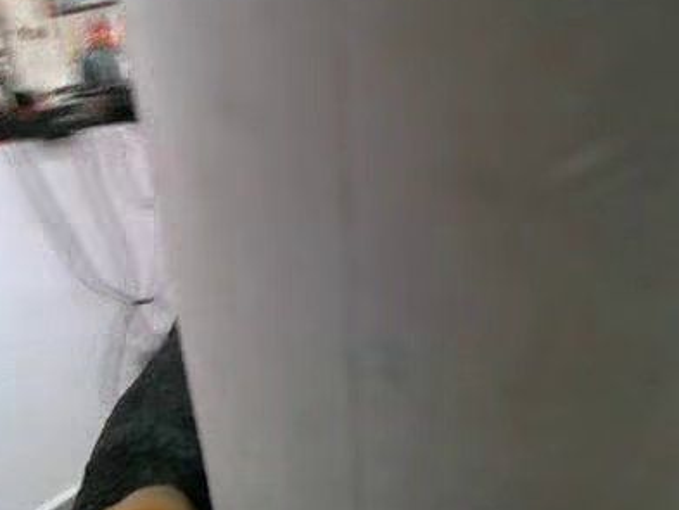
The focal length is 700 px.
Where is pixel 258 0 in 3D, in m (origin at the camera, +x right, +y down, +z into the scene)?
(-0.006, -0.017, 0.046)

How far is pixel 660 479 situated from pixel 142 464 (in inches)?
1.86

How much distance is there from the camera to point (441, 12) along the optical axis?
1.68 inches

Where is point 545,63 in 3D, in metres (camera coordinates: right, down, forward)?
(0.013, -0.012, 0.042)

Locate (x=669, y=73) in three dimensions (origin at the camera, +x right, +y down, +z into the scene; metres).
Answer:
(0.021, -0.011, 0.043)

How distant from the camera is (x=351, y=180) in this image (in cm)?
4.9

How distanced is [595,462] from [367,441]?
0.058ft

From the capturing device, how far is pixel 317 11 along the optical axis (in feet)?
0.15

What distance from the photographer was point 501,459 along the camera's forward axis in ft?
0.18

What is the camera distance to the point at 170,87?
0.177 feet

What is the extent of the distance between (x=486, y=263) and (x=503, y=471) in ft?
0.06

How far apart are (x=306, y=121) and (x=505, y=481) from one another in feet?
0.10

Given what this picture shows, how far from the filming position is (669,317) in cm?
5.0

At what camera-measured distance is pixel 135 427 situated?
0.238 ft

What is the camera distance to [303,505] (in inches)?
2.46

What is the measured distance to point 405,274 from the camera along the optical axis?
5.0 centimetres
